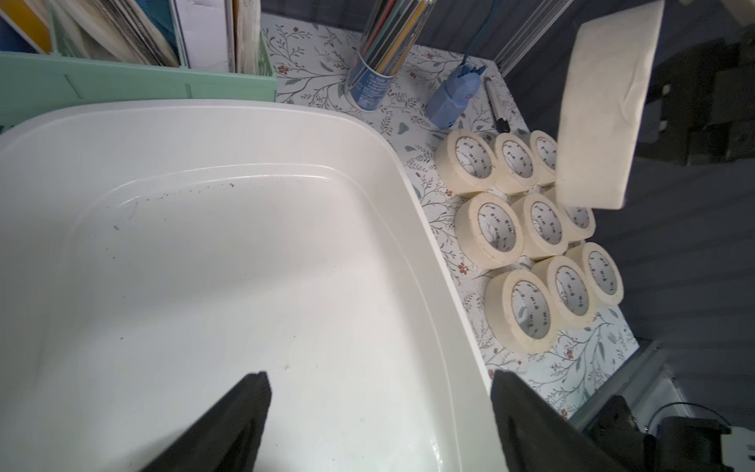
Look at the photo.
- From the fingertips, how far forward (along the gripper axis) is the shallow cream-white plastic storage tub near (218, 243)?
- Still 7.3 in.
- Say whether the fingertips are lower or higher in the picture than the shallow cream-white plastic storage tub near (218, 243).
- In the picture, the fingertips appear lower than the shallow cream-white plastic storage tub near (218, 243).
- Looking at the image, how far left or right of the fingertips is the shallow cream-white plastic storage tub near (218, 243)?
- Should be 6.6 in to the left.
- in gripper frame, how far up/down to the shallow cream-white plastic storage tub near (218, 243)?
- Move 1.8 in down.
